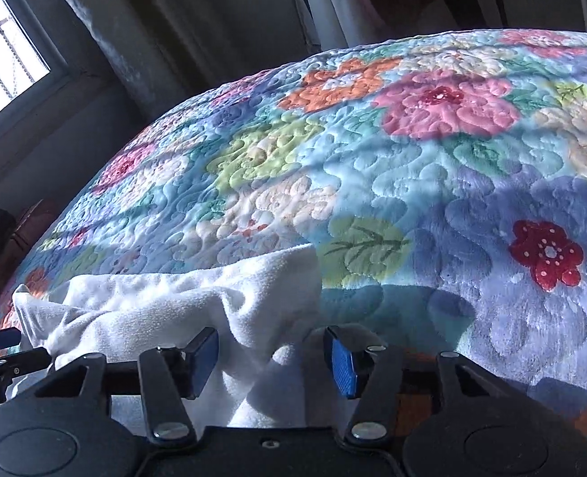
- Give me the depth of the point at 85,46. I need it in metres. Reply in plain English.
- From the lens, the point at 85,46 is about 0.867 metres away.
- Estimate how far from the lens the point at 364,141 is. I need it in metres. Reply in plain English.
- The camera is separated from the point at 364,141 by 0.287 metres.
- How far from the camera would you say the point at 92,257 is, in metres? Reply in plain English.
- In camera coordinates, the point at 92,257 has a depth of 0.377 metres.
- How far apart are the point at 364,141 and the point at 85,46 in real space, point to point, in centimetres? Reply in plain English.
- The straight-line distance between the point at 364,141 and the point at 85,46 is 114.8 centimetres.
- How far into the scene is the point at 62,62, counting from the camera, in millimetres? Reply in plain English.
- In this image, the depth of the point at 62,62 is roughly 859 millimetres.
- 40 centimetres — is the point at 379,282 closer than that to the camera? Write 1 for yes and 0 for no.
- 1
